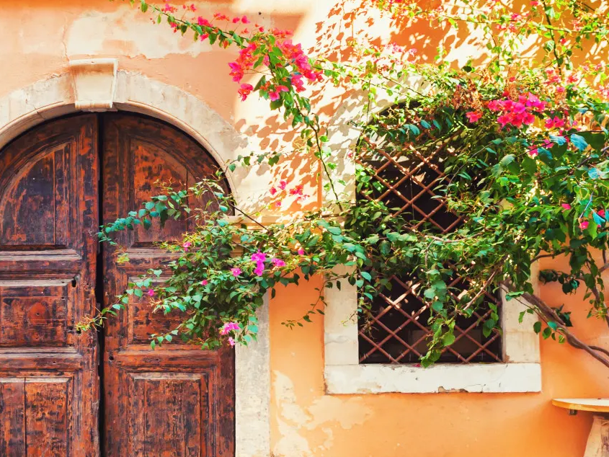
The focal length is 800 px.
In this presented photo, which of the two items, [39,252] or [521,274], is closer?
[521,274]

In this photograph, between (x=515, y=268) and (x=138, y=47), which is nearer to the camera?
(x=515, y=268)

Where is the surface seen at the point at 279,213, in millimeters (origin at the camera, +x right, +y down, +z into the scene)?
(-140, -87, 4470)

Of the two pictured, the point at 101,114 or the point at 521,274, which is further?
the point at 101,114

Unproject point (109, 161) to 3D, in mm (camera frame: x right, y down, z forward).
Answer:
(-1163, -398, 4727)

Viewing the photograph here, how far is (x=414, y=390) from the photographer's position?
14.4ft

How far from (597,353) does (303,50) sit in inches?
90.6

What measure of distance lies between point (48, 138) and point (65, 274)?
823mm

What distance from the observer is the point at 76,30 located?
4.58m

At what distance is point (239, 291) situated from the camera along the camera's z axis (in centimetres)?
408

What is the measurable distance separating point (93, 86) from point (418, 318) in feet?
7.41

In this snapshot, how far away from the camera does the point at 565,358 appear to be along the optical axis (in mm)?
4472

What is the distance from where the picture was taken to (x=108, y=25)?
4.59m

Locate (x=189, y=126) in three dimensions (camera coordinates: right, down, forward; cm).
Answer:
(-66, -58, 452)

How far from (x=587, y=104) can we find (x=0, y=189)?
3241 millimetres

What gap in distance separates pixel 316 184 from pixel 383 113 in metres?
0.55

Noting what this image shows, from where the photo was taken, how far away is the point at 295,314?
14.5 ft

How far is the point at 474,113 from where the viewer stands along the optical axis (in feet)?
14.2

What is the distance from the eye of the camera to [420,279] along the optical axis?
14.7ft

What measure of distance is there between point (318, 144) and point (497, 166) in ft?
3.31

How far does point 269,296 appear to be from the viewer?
4.41 m
